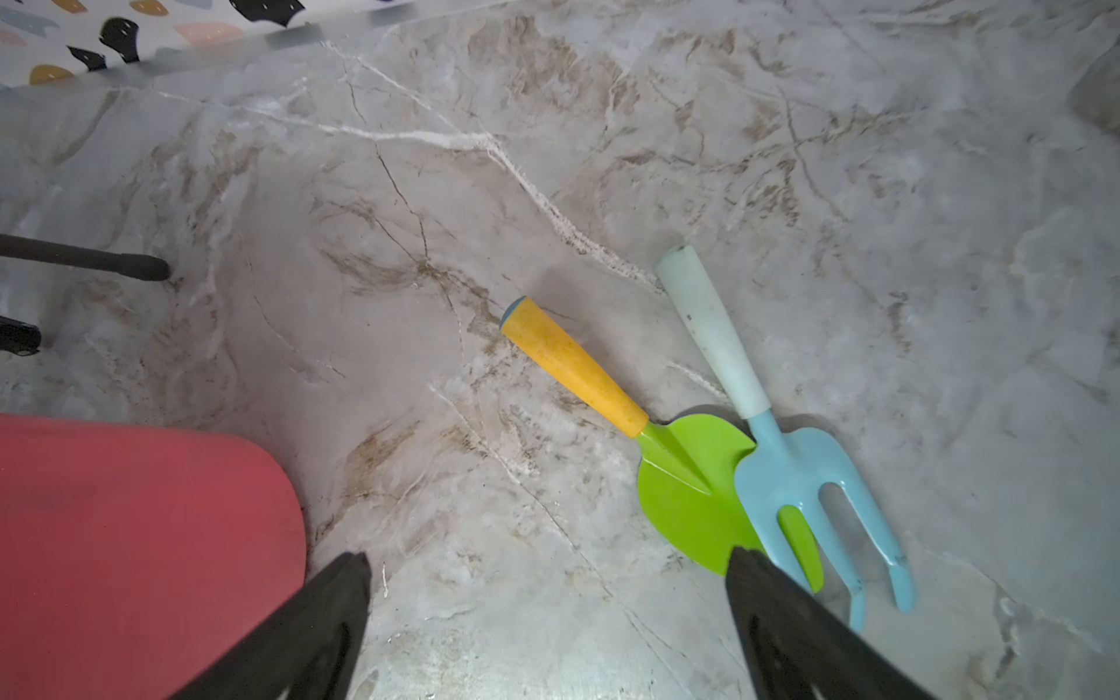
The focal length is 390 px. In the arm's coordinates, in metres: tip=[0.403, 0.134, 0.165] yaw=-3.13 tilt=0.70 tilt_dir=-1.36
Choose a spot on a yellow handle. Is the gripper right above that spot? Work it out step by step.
Yellow handle: at (531, 329)
Going straight down, the gripper lands at: (594, 493)
Offset right in the image: about -0.032 m
Offset up in the image: about 0.086 m
Image right, in the arm's axes = (cos(yaw), sin(yaw)) = (cos(-3.13), sin(-3.13)) = (-1.000, -0.012)
Image up, in the arm's axes = (-sin(yaw), cos(yaw)) = (0.012, -1.000)
Move = offset right * image right + offset up * image up = -0.032 * (-1.000, -0.012) + 0.086 * (0.012, -1.000) = (0.033, -0.086) m
Target = tip + move = (0.403, 0.134) + (0.033, -0.086) = (0.436, 0.048) m
Distance to move = sqrt(0.033^2 + (-0.086)^2) = 0.092 m
Lined up (within 0.02 m)? 0.092 >= 0.02, so no
